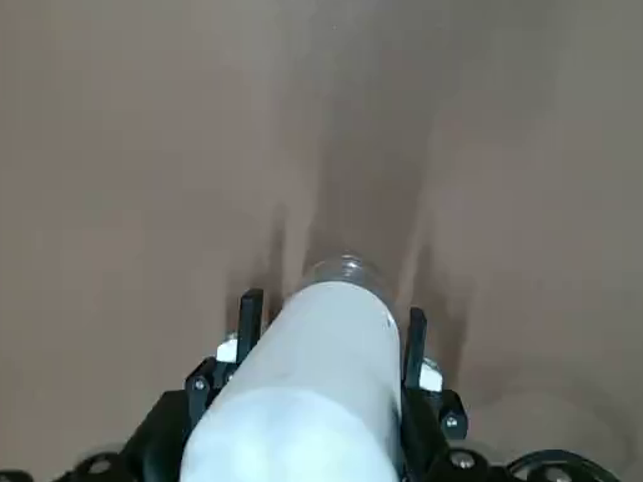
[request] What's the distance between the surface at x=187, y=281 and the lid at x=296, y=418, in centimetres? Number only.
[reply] 20.7
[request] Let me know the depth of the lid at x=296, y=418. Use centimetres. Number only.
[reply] 11.7
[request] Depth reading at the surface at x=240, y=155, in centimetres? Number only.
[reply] 29.0
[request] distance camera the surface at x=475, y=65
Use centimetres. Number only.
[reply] 26.8
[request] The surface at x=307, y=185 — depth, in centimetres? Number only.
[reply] 29.0
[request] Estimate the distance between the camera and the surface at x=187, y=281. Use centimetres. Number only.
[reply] 30.8
